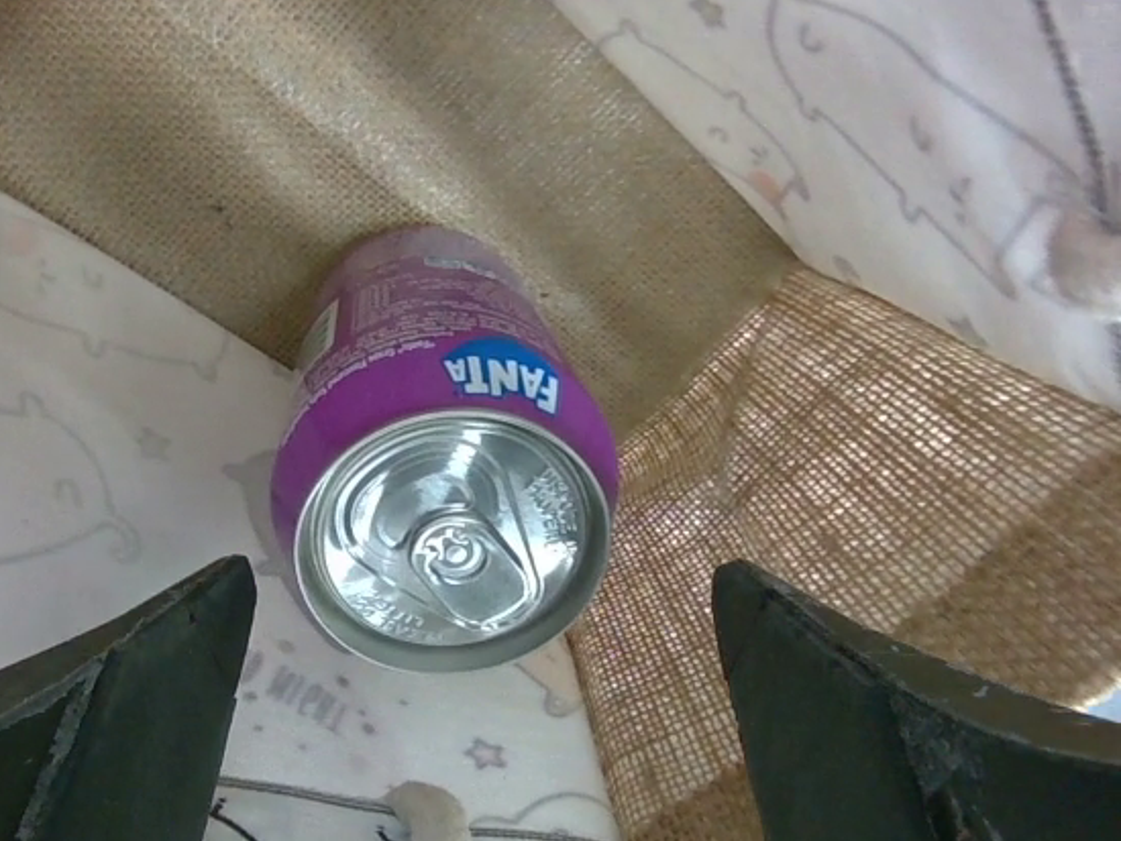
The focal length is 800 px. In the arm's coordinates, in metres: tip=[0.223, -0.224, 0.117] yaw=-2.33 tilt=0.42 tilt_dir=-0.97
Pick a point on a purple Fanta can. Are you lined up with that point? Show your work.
Purple Fanta can: at (443, 489)
Where the gripper would land: (484, 581)
Gap right in the picture: about -0.007 m
Gap up in the picture: about 0.025 m
Picture right, in the arm's axes = (cos(yaw), sin(yaw)) = (cos(-2.33), sin(-2.33)) = (-0.688, -0.725)
Picture up, in the arm's axes = (-sin(yaw), cos(yaw)) = (0.725, -0.688)
Move = gap right * picture right + gap up * picture up = -0.007 * (-0.688, -0.725) + 0.025 * (0.725, -0.688) = (0.023, -0.012) m
New position = tip + move = (0.223, -0.224) + (0.023, -0.012) = (0.246, -0.236) m
Distance to move = sqrt(0.023^2 + (-0.012)^2) = 0.026 m
Lined up (within 0.02 m)? 0.026 >= 0.02, so no
